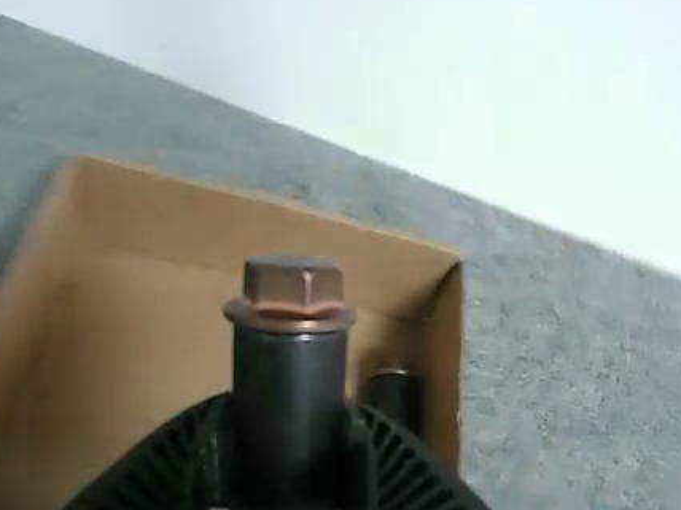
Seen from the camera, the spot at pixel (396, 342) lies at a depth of 31.7 centimetres.
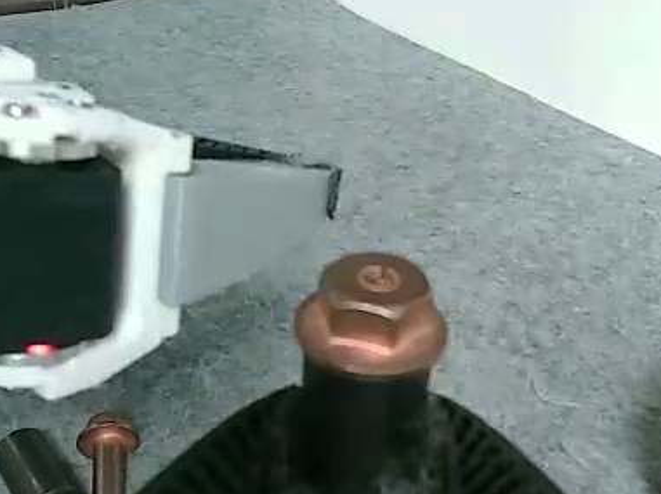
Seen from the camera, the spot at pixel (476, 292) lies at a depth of 38.0 centimetres.
